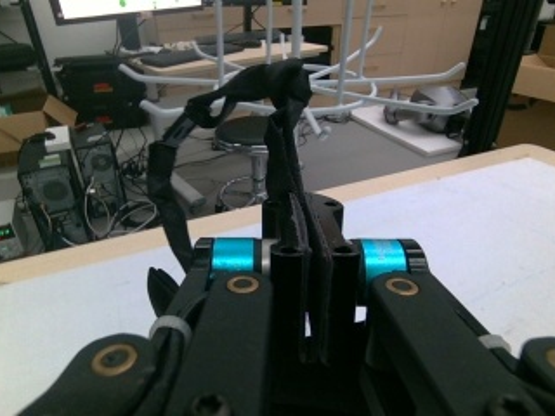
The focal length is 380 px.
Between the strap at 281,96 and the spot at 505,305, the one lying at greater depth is the spot at 505,305.
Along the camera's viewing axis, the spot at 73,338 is 318 mm out.
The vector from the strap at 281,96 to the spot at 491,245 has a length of 406 mm.
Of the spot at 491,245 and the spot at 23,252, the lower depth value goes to the spot at 491,245.
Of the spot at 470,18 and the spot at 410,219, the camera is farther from the spot at 470,18.
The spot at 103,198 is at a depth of 1583 mm.
